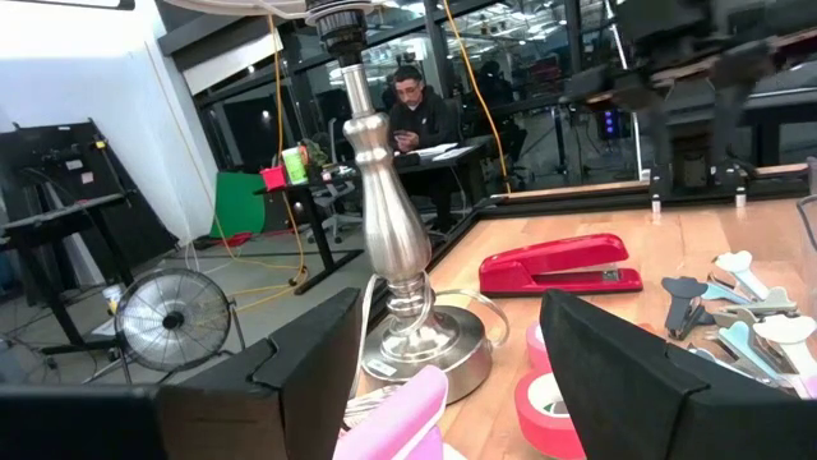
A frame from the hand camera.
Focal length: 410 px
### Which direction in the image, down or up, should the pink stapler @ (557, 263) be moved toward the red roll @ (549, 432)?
down

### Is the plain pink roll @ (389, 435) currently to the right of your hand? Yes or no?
no

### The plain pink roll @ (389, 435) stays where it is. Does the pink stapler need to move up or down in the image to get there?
down

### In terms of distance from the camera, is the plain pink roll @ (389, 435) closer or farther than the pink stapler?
closer

